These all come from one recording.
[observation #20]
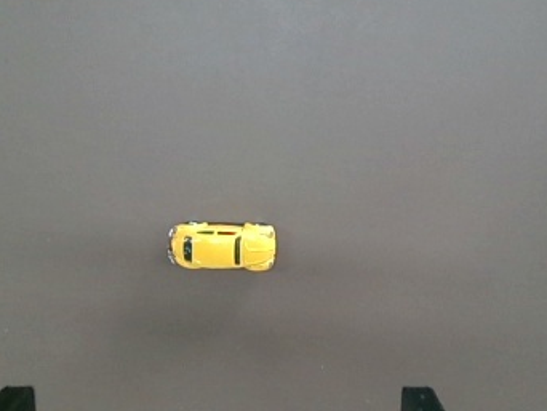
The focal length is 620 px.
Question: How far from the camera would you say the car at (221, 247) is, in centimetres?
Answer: 61.5

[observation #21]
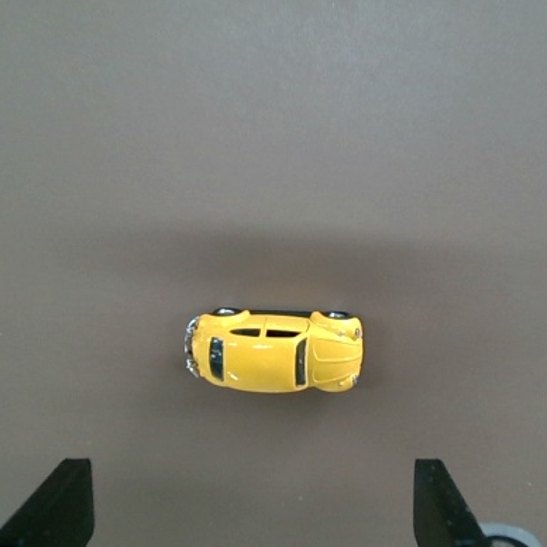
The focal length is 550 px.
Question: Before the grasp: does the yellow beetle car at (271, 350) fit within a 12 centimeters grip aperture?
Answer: yes

